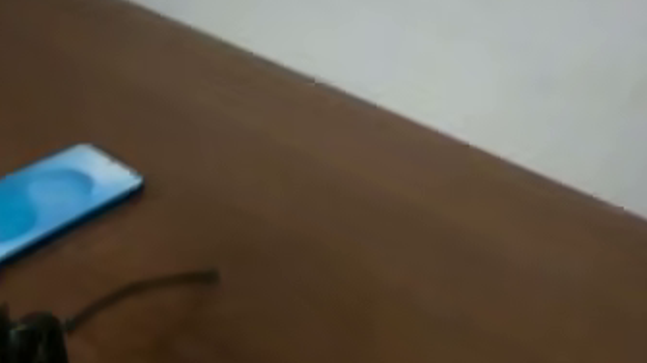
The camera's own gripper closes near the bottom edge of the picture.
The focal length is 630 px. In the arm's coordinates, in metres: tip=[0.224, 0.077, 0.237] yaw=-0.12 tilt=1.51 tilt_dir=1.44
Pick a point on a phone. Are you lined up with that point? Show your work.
Phone: pixel (10, 215)
Where the gripper would land if lowered vertically: below the image
Gap right in the image ≈ -0.206 m
Gap up in the image ≈ 0.281 m
Image right, in the arm's axes = (cos(yaw), sin(yaw)) = (cos(-0.12), sin(-0.12)) = (0.993, -0.120)
Image up, in the arm's axes = (-sin(yaw), cos(yaw)) = (0.120, 0.993)
Move = gap right × image right + gap up × image up = -0.206 × (0.993, -0.120) + 0.281 × (0.120, 0.993) = (-0.171, 0.304) m
Target = tip + move = (0.224, 0.077) + (-0.171, 0.304) = (0.053, 0.381) m
Length of the move = √((-0.171)² + 0.304²) = 0.349 m
Lined up (within 0.02 m)? 0.349 ≥ 0.02, so no
